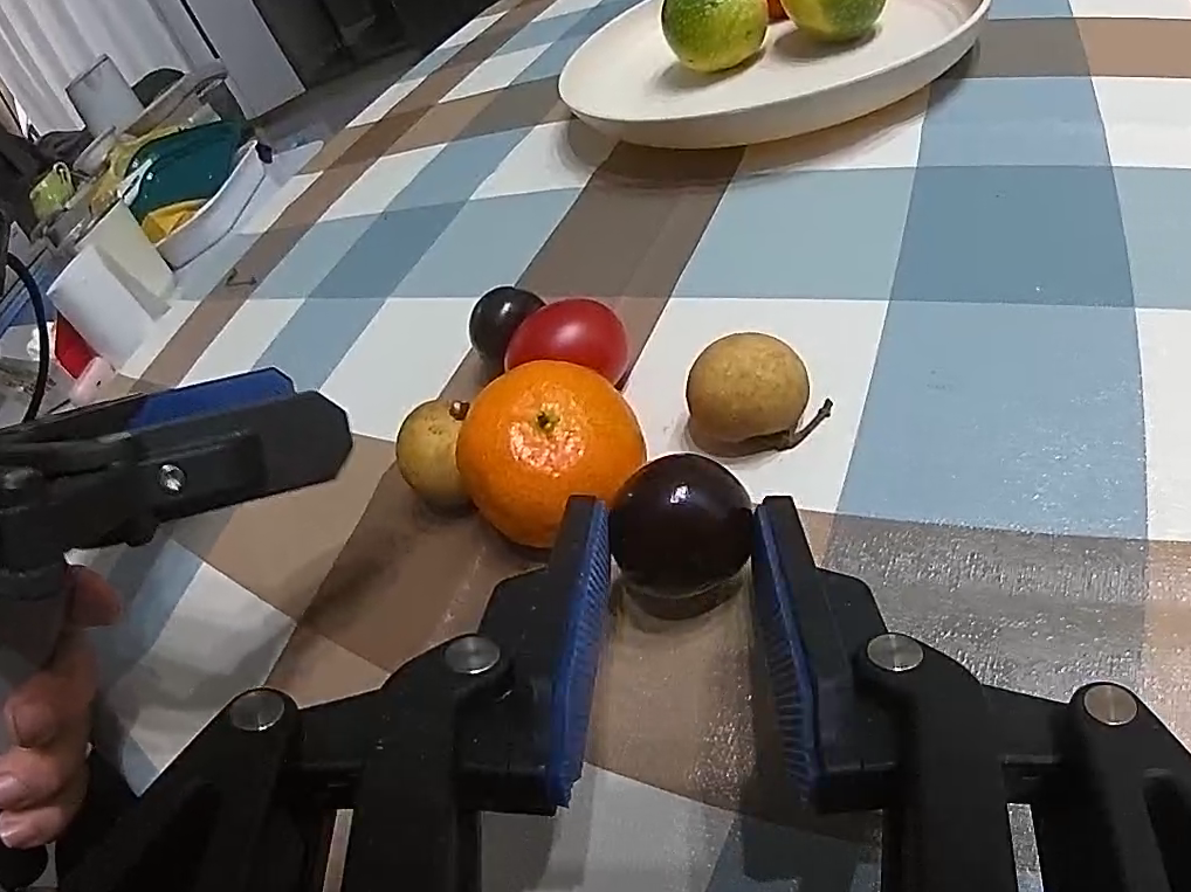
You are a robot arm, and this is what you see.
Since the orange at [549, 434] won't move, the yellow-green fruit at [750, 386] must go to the left in the image to meet it.
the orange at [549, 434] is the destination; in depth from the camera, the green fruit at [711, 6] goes closer
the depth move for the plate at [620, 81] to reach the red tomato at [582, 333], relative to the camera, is closer
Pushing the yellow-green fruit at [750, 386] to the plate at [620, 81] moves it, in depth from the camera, farther
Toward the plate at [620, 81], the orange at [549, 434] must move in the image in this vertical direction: up.
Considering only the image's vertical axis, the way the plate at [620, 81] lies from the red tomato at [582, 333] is up.
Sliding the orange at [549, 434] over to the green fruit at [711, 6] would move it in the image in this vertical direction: up.
